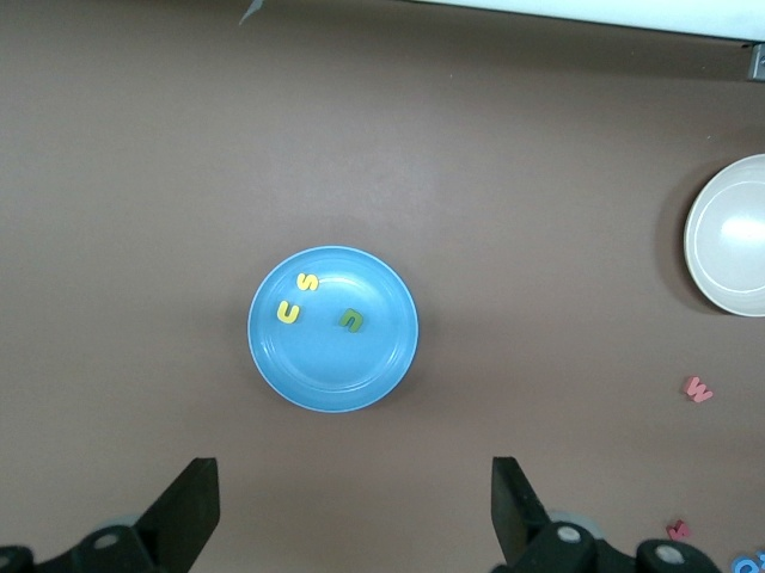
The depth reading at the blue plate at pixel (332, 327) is 55.8 cm.
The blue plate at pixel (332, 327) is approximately 19.7 cm in width.
